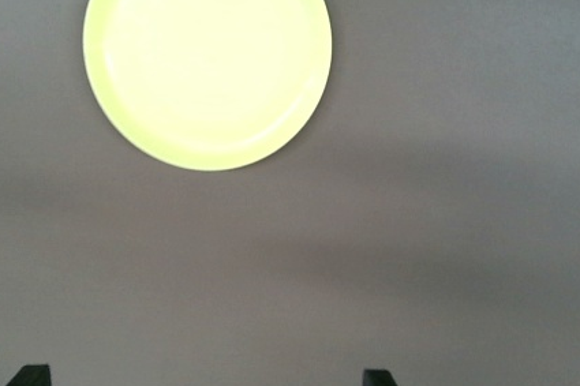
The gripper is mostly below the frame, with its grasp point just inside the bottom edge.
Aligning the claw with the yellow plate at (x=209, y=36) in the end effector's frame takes 1.6 cm left and 14.6 cm up.
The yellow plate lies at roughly 40.2 cm from the camera.
